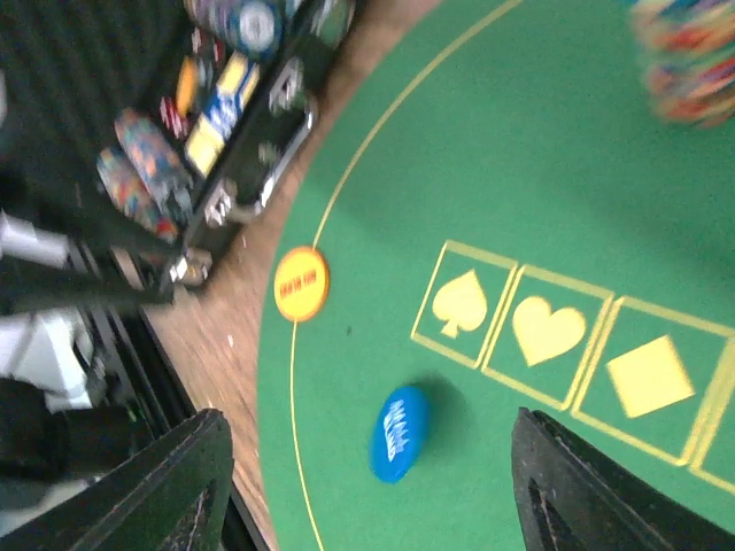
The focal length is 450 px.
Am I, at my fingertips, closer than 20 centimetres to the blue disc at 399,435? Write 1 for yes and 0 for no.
1
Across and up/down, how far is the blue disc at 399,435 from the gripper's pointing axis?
1.4 centimetres right, 9.5 centimetres down
